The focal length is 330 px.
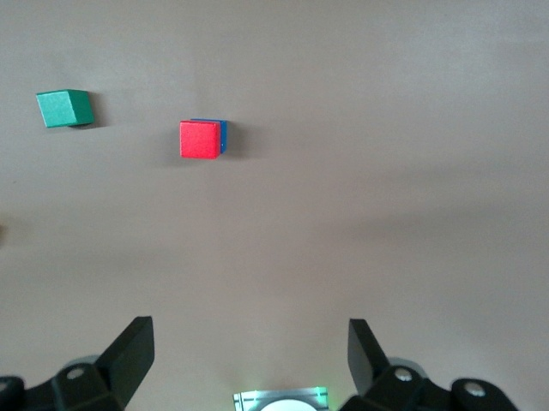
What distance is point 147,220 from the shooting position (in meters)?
0.583

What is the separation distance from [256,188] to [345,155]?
0.525 feet

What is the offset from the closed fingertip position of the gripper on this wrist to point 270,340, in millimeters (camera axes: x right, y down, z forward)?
(-1, 204, 490)

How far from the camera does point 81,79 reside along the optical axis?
518 millimetres

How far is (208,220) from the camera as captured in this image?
22.99 inches

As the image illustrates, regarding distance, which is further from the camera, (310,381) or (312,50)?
(310,381)

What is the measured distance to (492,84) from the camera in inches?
20.58

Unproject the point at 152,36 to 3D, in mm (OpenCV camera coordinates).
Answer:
(-190, -261, 502)

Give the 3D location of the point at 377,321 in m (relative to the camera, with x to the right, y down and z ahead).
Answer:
(0.197, 0.223, 0.643)

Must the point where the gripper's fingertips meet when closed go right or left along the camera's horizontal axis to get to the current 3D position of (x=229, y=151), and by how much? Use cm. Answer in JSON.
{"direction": "left", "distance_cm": 6.7}

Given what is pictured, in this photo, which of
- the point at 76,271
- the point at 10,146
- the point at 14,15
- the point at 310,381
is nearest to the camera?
the point at 14,15

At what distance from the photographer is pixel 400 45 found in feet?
1.663

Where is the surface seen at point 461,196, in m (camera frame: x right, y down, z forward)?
(0.322, -0.018, 0.574)

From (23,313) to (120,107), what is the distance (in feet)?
1.475

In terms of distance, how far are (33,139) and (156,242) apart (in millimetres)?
261

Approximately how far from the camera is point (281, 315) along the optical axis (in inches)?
25.11

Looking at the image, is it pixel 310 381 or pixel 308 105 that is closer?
pixel 308 105

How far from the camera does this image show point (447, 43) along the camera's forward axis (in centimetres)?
50.6

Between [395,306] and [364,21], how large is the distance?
501 millimetres

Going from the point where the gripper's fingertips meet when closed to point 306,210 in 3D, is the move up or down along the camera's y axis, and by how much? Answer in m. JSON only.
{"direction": "up", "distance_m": 0.054}

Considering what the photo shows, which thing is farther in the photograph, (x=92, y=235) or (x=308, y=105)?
(x=92, y=235)

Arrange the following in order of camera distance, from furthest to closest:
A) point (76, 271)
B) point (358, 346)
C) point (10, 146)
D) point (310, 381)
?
1. point (310, 381)
2. point (76, 271)
3. point (10, 146)
4. point (358, 346)

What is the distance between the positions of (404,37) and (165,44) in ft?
1.199

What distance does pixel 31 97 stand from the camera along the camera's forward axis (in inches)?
20.69

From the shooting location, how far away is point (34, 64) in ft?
1.681

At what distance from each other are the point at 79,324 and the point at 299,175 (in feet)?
1.694

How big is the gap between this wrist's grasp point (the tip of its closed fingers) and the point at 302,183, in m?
0.418
